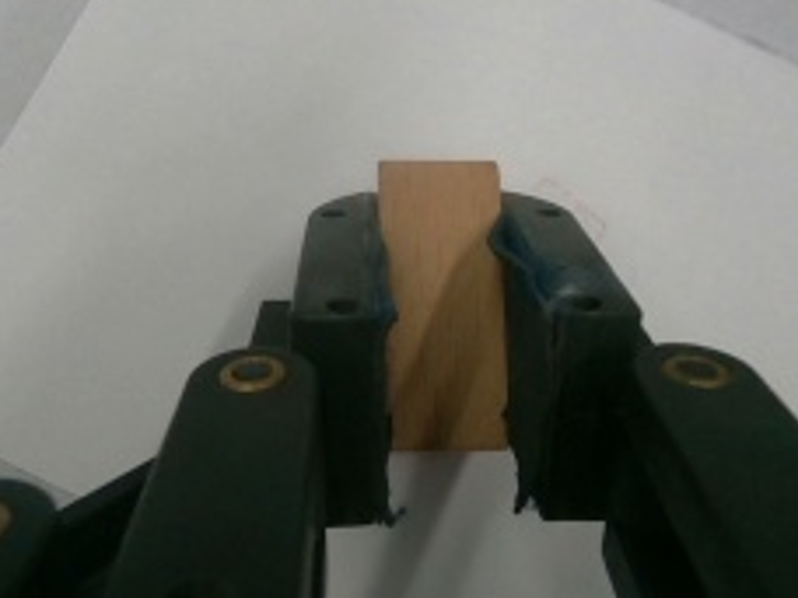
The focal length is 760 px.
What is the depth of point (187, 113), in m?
0.117
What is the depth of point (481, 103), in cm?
12.0
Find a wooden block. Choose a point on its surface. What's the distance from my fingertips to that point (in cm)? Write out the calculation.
Where the fingertips would meet: at (429, 278), depth: about 10.8 cm
Wooden block: at (439, 197), depth: about 10.3 cm
Forward = object depth - fingertip depth = 10.3 - 10.8 = -0.5 cm
Right of the fingertips: about 0.1 cm
Down from the fingertips: about -1.1 cm
Total distance = sqrt(forward^2 + right^2 + down^2) = sqrt((-0.5)^2 + 0.1^2 + (-1.1)^2) = 1.2 cm
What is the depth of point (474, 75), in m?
0.121
